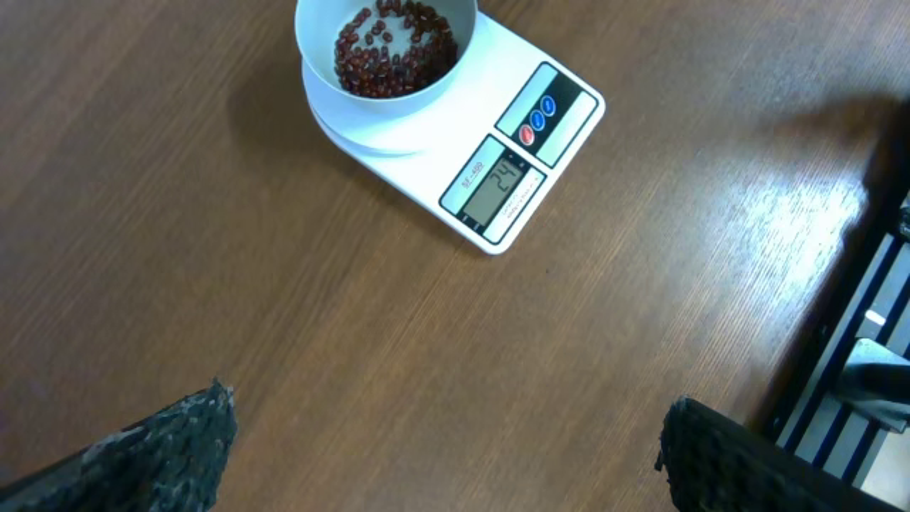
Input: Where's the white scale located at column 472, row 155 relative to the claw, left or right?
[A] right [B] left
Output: A
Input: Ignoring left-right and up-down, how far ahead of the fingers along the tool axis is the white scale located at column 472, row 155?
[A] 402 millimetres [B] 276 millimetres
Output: B
